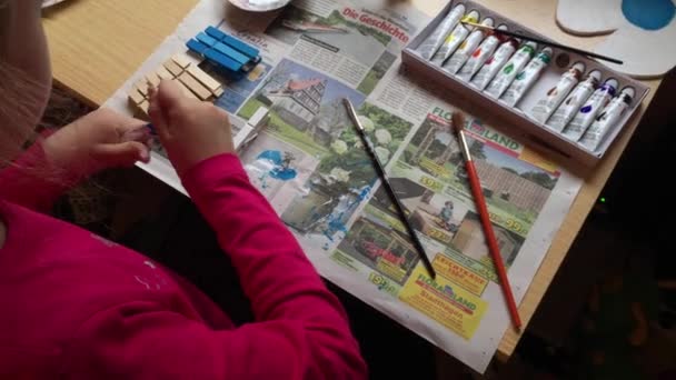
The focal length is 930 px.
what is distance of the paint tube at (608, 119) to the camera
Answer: 0.771m
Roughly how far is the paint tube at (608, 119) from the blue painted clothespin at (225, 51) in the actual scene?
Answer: 0.336m
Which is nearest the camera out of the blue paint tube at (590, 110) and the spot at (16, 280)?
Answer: the spot at (16, 280)
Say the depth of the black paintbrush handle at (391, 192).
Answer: 0.772m
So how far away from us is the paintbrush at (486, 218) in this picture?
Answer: 0.755m
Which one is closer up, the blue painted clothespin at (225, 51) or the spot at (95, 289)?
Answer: the spot at (95, 289)
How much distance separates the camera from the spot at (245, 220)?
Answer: 0.736m
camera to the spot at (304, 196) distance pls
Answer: 0.778m
